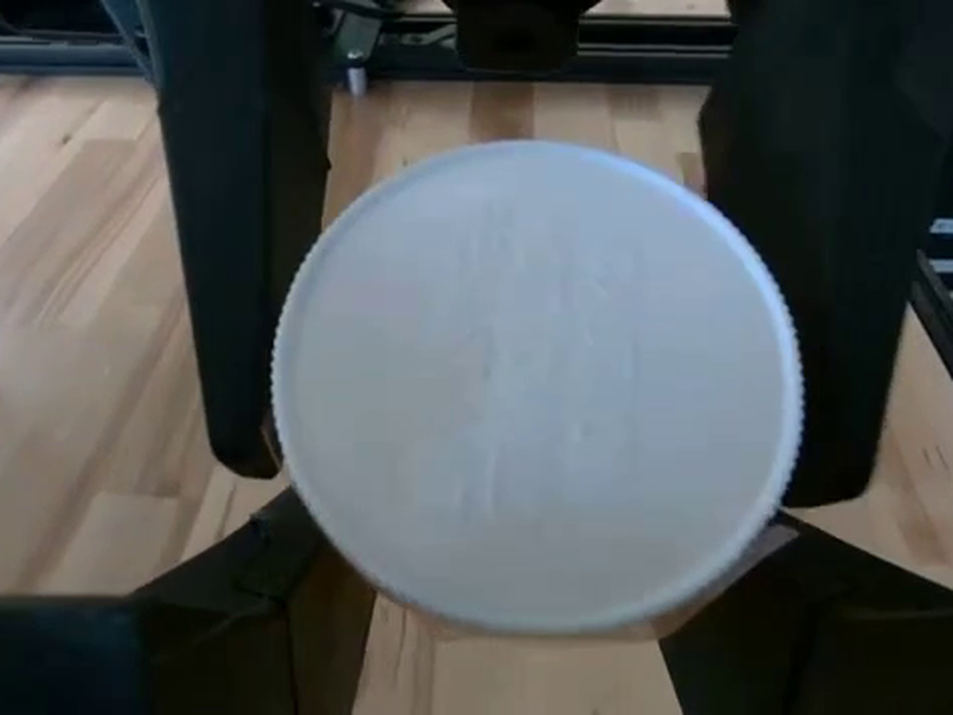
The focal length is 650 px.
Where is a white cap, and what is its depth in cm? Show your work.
Position in the image: (537, 384)
Opposite edges: (274, 386), (801, 386)
Apparent span = 801 - 274 = 527 px
Physical span ≈ 4.7 cm
Depth = focal length × physical span / apparent span = 650 × 4.7 / 527 = 5.8 cm
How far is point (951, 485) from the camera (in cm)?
25.0
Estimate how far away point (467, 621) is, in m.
0.053
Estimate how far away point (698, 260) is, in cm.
6.1
